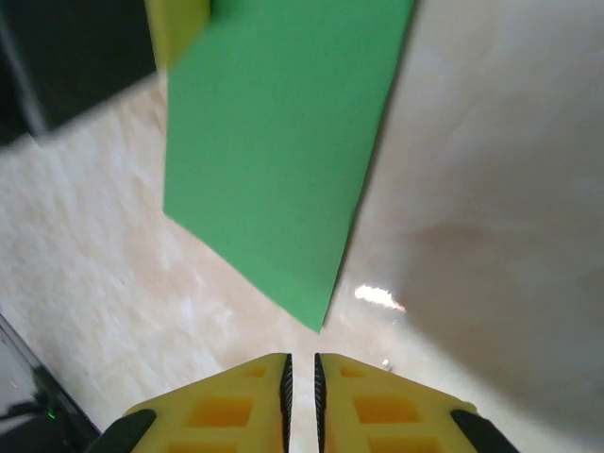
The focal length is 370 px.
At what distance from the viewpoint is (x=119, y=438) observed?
56mm

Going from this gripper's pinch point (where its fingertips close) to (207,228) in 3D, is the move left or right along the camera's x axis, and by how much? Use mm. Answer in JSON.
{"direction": "left", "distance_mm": 40}

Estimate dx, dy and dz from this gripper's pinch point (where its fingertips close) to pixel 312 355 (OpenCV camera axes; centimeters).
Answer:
(0.3, 0.9, 3.7)

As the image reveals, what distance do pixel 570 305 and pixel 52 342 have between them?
1.476 ft

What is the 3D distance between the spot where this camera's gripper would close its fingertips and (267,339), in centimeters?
5.4

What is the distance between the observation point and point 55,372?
0.408 metres

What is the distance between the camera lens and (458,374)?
0.315ft

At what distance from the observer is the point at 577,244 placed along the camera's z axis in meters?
0.073

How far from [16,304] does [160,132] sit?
1.471ft

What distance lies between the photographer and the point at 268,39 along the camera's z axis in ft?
0.366

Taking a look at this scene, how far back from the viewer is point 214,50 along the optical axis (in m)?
0.127

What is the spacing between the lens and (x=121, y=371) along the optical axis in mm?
263

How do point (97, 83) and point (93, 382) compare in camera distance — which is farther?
point (93, 382)

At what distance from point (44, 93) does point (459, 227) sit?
0.105m

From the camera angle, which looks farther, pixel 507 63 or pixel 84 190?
pixel 84 190

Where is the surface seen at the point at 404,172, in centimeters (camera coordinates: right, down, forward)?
(2.6, -1.5, 9.3)

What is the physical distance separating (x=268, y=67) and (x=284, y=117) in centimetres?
1.6

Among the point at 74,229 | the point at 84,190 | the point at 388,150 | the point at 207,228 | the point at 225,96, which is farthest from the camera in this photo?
the point at 74,229

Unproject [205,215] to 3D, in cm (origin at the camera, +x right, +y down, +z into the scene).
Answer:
(-4.0, -0.6, 15.3)

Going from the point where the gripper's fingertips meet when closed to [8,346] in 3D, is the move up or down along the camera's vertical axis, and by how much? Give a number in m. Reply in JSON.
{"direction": "down", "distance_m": 0.140}

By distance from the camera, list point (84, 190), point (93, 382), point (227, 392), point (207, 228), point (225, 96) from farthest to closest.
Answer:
1. point (93, 382)
2. point (84, 190)
3. point (207, 228)
4. point (225, 96)
5. point (227, 392)

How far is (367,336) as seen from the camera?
4.43 inches

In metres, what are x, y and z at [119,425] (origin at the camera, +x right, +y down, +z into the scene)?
(-0.030, 0.032, 0.060)

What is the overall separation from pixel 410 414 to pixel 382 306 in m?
0.041

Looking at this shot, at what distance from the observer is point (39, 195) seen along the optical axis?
11.63 inches

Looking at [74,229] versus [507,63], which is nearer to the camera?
[507,63]

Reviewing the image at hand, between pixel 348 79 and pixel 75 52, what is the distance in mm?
68
